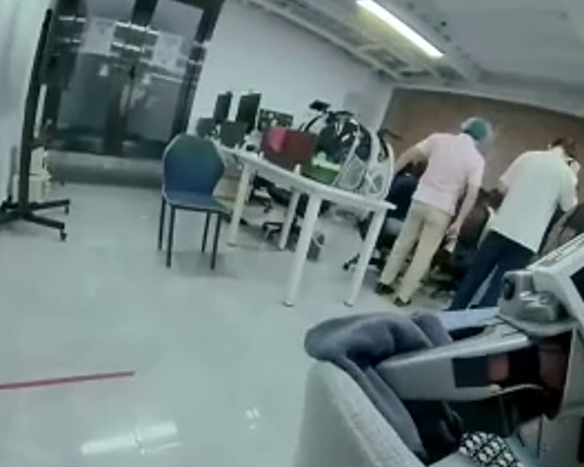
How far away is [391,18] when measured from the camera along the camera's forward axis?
347.1 cm

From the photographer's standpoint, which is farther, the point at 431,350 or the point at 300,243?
the point at 300,243

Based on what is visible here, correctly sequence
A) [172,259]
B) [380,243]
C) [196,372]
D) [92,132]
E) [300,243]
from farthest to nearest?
[92,132] > [380,243] > [172,259] > [300,243] > [196,372]

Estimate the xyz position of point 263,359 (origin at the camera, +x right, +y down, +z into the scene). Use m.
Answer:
(-0.153, 0.579, 1.526)

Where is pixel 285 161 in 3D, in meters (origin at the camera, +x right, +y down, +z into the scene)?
(-0.049, -0.480, 2.337)

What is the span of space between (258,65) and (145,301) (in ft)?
14.60

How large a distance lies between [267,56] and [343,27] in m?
1.20

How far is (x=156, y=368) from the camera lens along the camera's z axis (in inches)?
51.75

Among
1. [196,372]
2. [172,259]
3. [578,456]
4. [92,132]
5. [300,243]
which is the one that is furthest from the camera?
[92,132]

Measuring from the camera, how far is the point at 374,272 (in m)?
3.41

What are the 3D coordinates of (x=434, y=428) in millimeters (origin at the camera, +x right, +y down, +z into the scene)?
(91, 126, 181)

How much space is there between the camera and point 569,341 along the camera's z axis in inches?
5.29

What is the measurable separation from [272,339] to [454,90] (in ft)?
16.09

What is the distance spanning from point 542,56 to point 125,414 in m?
4.97

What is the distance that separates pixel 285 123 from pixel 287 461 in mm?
2684

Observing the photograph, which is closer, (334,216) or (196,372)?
(196,372)

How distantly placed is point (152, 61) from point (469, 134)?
4299 millimetres

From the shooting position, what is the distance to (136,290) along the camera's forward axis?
193.7 centimetres

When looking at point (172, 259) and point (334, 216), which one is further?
point (334, 216)

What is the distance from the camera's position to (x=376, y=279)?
10.640 ft

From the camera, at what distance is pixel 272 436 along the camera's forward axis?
1.06 metres

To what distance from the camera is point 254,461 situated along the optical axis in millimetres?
936

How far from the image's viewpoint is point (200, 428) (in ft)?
3.42
